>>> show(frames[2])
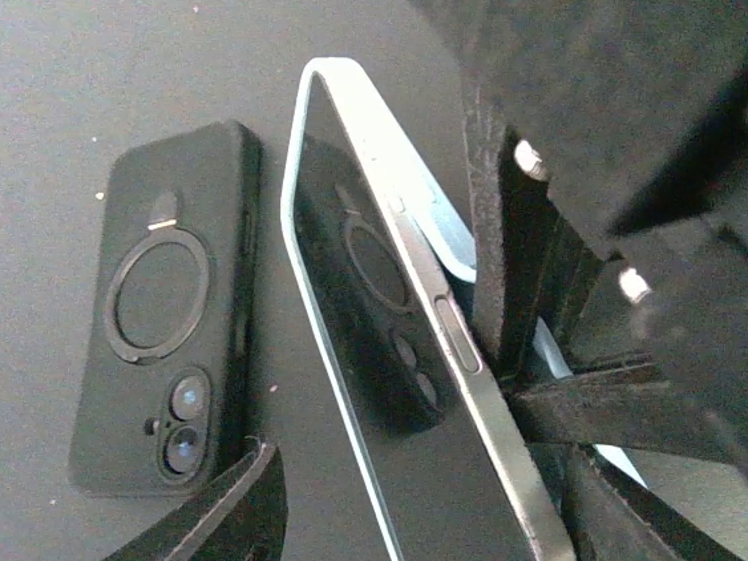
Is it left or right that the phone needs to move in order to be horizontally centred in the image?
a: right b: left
a
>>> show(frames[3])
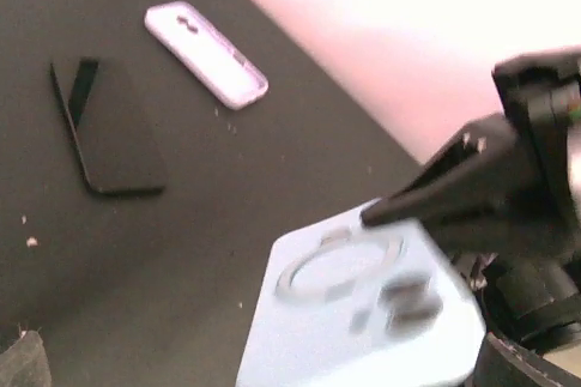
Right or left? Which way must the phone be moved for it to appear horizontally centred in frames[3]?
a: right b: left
a
